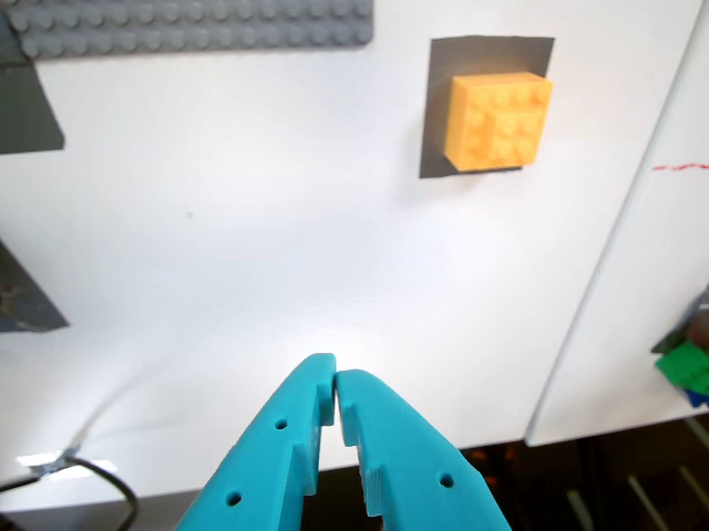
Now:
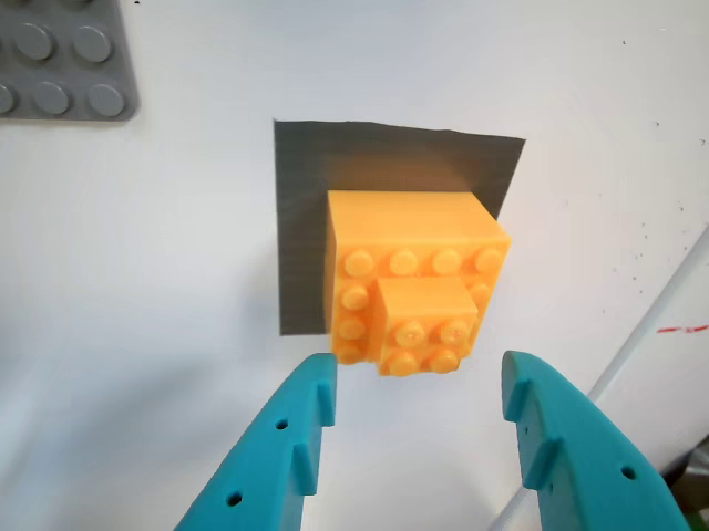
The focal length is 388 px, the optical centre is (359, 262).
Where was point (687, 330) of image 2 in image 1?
[673, 168]
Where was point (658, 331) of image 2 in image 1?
[653, 169]
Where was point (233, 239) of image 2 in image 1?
[403, 111]
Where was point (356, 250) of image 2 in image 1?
[479, 91]
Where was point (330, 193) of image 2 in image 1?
[454, 77]
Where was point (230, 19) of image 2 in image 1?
out of view
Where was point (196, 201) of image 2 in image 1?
[389, 88]
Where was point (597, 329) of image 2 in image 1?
[611, 170]
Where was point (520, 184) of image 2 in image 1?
[554, 65]
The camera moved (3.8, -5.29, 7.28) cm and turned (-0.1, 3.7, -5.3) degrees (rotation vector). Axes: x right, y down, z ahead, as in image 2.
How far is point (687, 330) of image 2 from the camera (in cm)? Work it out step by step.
In image 1: (673, 168)
Lens distortion: small
Corrected for the turn = (673, 168) rotated by (0.1, -3.7, 5.3) degrees = (641, 199)
Disparity in y = 199 - 330 = -131 px
Pixels from centre = 199 - 262 = -63 px
Depth = (focal length * move down - pixels from centre * move ahead) / disparity = (388 * (-5.29) - (-63) * 7.28) / (-131) = (-2052.52 - (-458.64)) / (-131) = -1593.88 / (-131) = 12.2 cm
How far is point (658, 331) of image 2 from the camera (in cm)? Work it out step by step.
In image 1: (653, 169)
Lens distortion: small
Corrected for the turn = (653, 169) rotated by (0.1, -3.7, 5.3) degrees = (622, 198)
Disparity in y = 198 - 331 = -133 px
Pixels from centre = 198 - 262 = -64 px
Depth = (focal length * move down - pixels from centre * move ahead) / disparity = (388 * (-5.29) - (-64) * 7.28) / (-133) = (-2052.52 - (-465.92)) / (-133) = -1586.6 / (-133) = 11.9 cm
